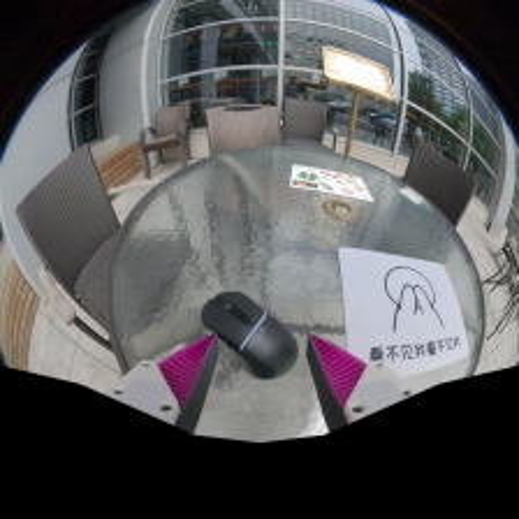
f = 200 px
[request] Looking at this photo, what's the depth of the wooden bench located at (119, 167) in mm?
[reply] 2054
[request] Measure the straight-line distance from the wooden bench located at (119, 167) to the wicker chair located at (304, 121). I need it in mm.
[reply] 2498
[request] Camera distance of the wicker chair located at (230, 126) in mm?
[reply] 1094
